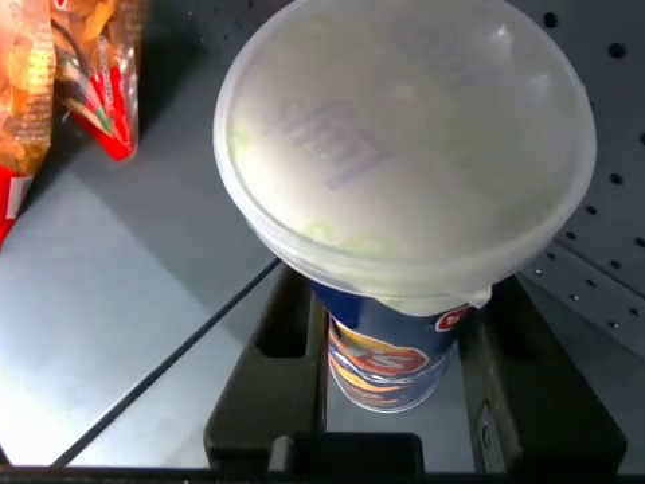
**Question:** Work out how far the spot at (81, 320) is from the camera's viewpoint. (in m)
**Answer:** About 0.306 m

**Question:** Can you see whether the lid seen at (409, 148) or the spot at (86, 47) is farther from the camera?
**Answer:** The spot at (86, 47)

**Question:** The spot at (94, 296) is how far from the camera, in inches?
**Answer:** About 12.3 in

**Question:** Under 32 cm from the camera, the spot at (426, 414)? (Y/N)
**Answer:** Y

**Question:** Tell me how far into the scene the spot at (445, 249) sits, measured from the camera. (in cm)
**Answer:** About 6.3 cm

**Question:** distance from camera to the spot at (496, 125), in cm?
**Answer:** About 7.0 cm

